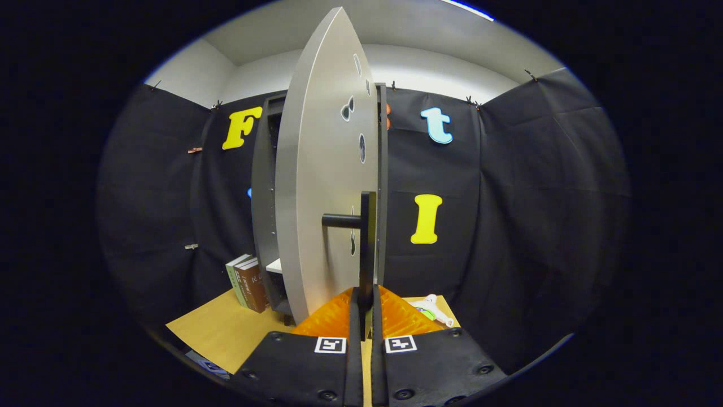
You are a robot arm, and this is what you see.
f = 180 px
<question>Tell me the distance between the camera and the dark grey cabinet seen at column 262, row 192.</question>
<answer>497 millimetres</answer>
<question>The spot at column 255, row 261 is it farther from camera than the spot at column 466, row 173? Yes or no?</question>
<answer>no</answer>
<question>Distance of the spot at column 474, row 317 from the lens?</question>
<answer>814 millimetres</answer>
<question>The spot at column 388, row 228 is how far from the camera?</question>
<answer>967 millimetres</answer>
<question>How far would I have to move to get from the spot at column 482, row 306 to the spot at column 474, row 317 in a straight line?</question>
<answer>115 millimetres</answer>
<question>Work out how far the spot at column 502, row 182 is from the camera's viewpoint.</question>
<answer>771 millimetres</answer>
